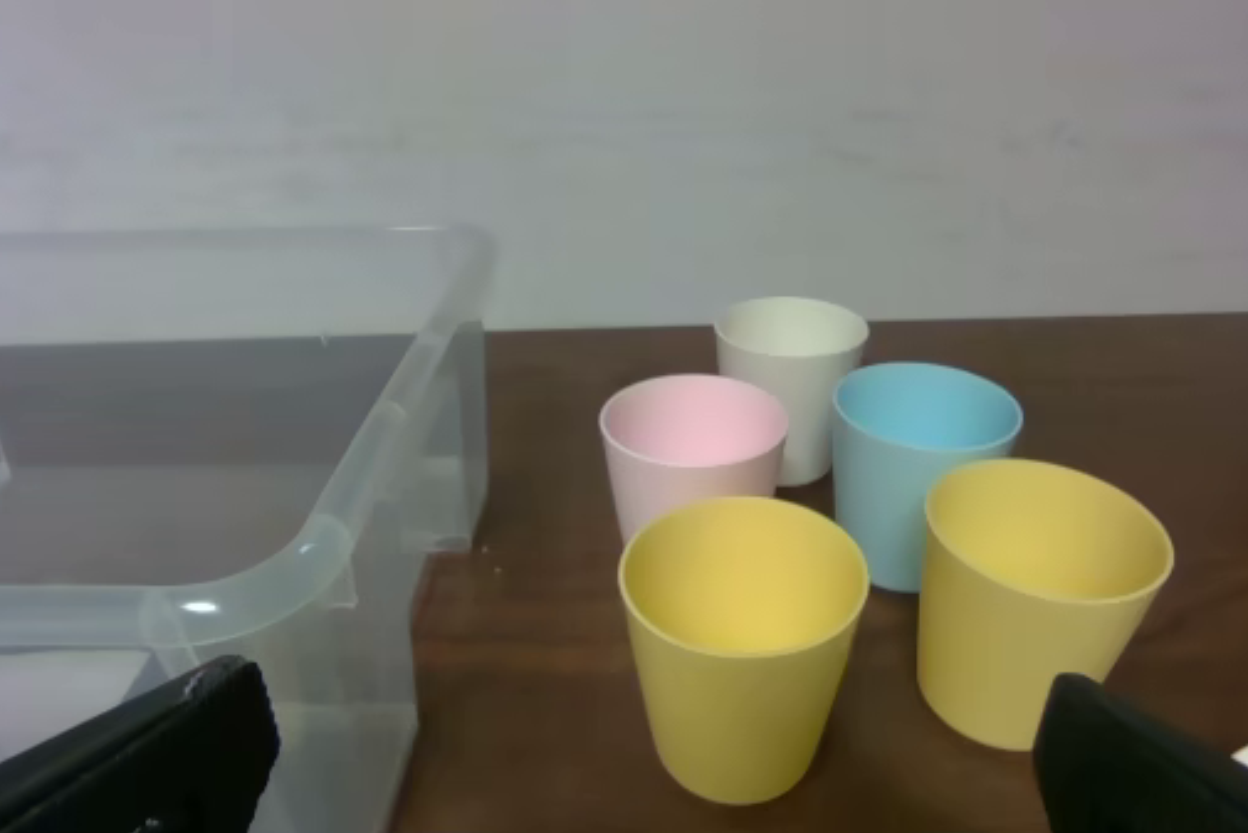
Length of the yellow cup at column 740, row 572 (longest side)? 100 millimetres
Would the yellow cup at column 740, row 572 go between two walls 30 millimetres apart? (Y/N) N
